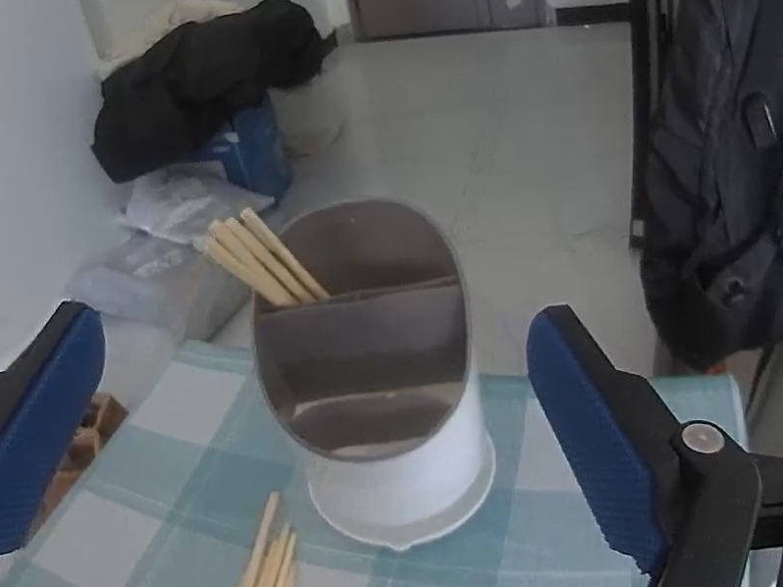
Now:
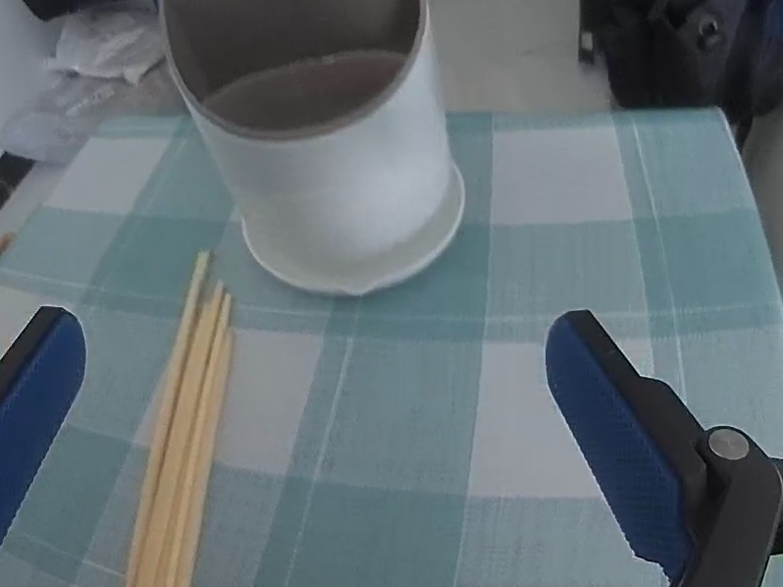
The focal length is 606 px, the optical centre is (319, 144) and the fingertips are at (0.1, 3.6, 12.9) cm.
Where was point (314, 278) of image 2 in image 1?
[365, 534]
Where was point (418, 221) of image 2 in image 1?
[454, 497]
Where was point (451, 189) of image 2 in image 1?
[484, 464]
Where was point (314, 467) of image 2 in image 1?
out of view
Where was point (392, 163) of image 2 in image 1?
[436, 456]
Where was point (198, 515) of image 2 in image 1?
out of view
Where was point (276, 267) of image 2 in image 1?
[334, 520]
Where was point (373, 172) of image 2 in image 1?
[420, 463]
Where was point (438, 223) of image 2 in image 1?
[470, 495]
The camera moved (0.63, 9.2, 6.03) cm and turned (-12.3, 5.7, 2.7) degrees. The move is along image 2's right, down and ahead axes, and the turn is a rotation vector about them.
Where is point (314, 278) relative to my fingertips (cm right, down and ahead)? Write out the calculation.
In image 1: (365, 534)
Lens distortion: too large to triangulate
Estimated depth ≈ 27.7 cm
Right of the camera = (x − centre x) × depth ÷ focal length = (314 − 319) × 27.7 ÷ 606 = -0.2 cm
Down from the camera = (y − centre y) × depth ÷ focal length = (278 − 144) × 27.7 ÷ 606 = 6.1 cm
Offset = (right, down, depth) − fingertips = (-0.2, 6.1, 27.7) − (0.1, 3.6, 12.9) = (-0.3, 2.5, 14.8) cm
If I closed now, would that point be between the fingertips? no
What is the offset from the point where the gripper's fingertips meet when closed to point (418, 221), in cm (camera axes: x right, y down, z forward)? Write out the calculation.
In image 1: (454, 497)
Lens distortion: too large to triangulate
Estimated depth ≈ 26.9 cm
Right of the camera = (x − centre x) × depth ÷ focal length = (418 − 319) × 26.9 ÷ 606 = 4.4 cm
Down from the camera = (y − centre y) × depth ÷ focal length = (221 − 144) × 26.9 ÷ 606 = 3.4 cm
Offset = (right, down, depth) − fingertips = (4.4, 3.4, 26.9) − (0.1, 3.6, 12.9) = (4.3, -0.2, 14.0) cm
If I closed now, would that point be between the fingertips? no
